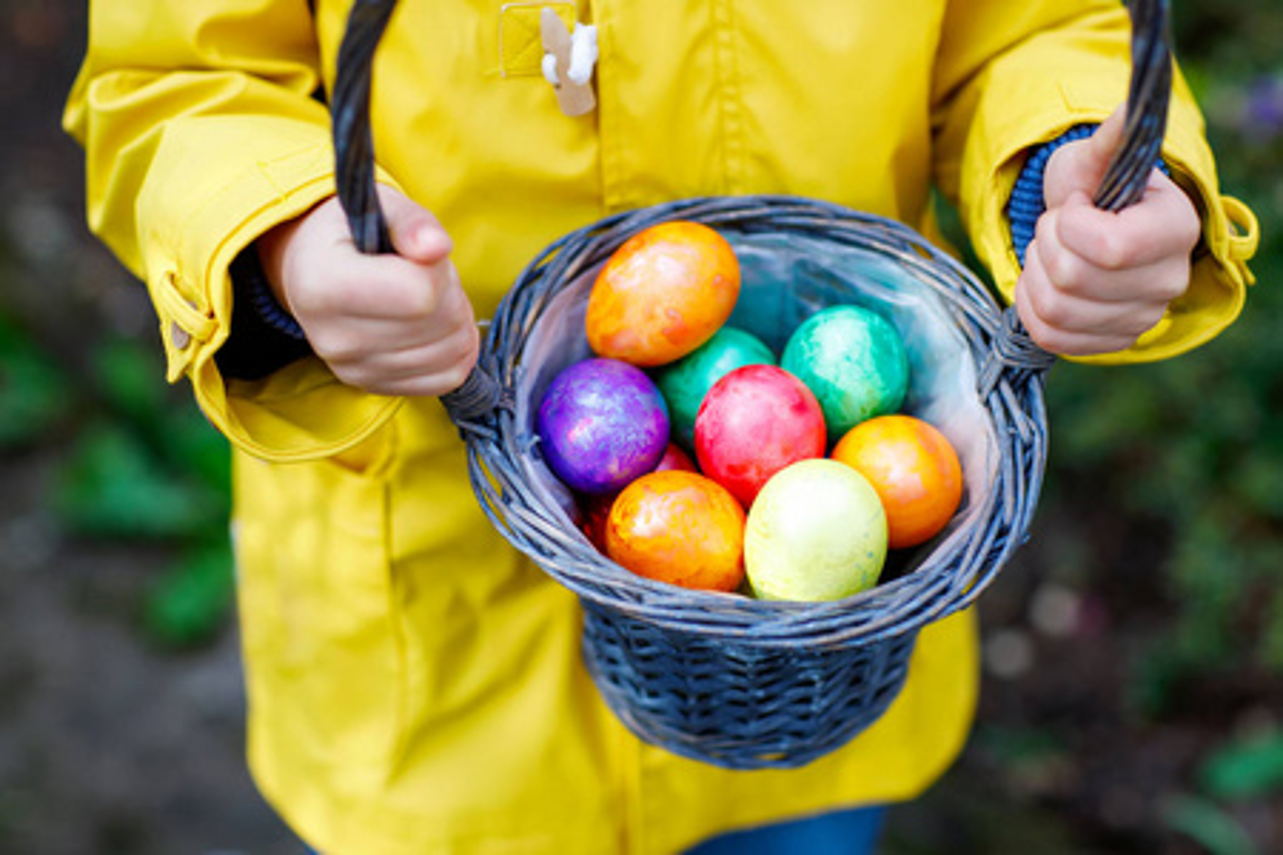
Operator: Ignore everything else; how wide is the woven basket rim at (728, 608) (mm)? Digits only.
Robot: 176
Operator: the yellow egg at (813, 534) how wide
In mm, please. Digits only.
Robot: 45
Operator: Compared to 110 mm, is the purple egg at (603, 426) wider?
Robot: no
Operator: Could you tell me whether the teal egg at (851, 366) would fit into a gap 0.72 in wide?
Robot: no
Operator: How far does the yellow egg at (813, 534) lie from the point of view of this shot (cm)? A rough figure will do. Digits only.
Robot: 55
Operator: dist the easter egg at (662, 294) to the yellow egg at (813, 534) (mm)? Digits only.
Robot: 94
